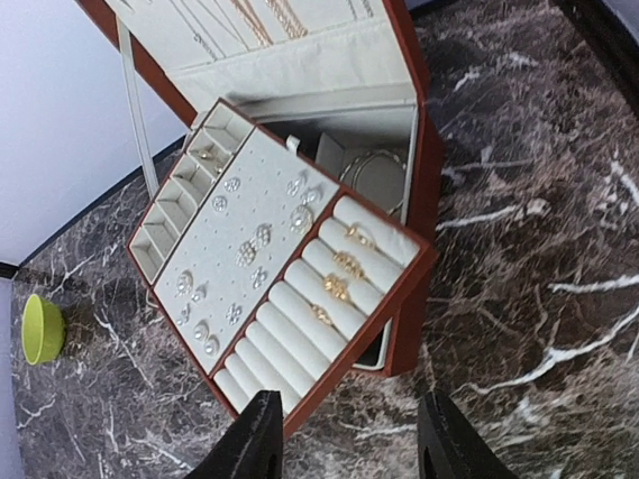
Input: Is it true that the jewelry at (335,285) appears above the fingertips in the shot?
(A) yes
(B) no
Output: A
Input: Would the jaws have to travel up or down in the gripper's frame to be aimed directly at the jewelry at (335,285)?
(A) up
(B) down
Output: B
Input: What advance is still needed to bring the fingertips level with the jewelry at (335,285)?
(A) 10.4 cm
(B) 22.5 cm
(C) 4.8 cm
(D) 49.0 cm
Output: A
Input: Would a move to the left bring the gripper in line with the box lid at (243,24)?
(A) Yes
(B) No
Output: A
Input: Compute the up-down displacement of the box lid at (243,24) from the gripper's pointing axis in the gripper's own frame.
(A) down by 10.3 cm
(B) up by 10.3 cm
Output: B
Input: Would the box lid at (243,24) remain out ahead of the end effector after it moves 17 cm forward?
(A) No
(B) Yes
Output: B
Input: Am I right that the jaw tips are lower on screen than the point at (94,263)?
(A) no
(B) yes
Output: B
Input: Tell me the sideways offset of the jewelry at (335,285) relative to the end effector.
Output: left by 0.8 cm
